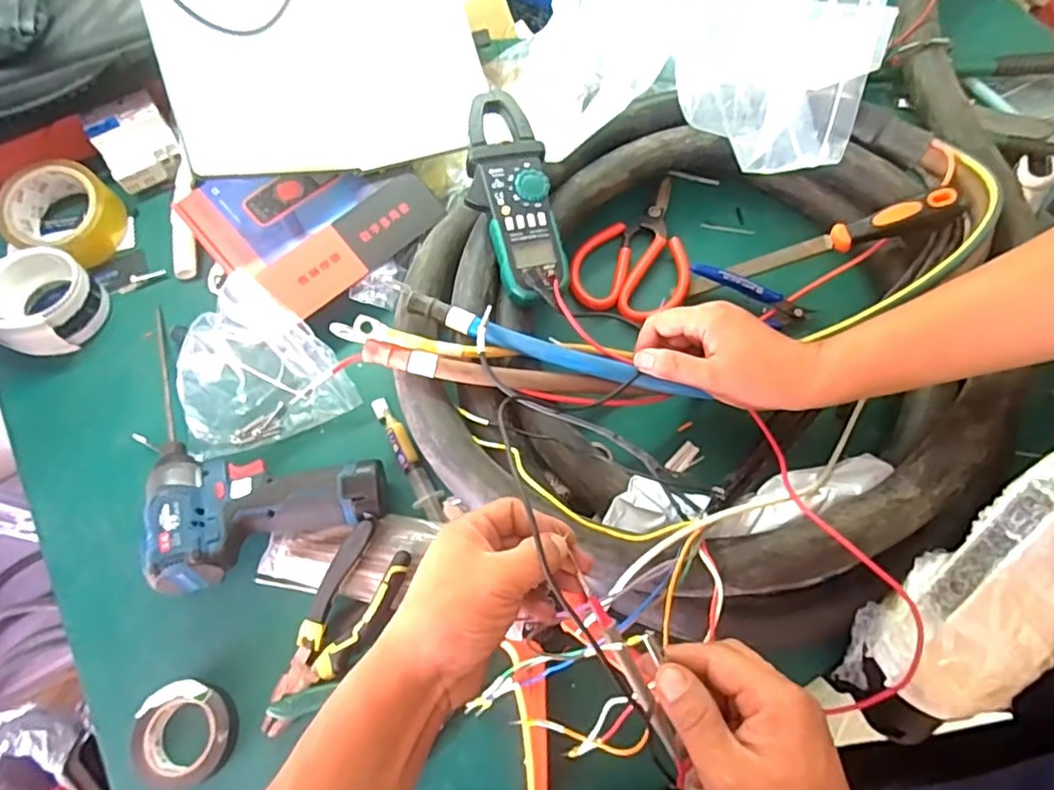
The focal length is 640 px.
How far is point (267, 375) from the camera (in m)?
0.52
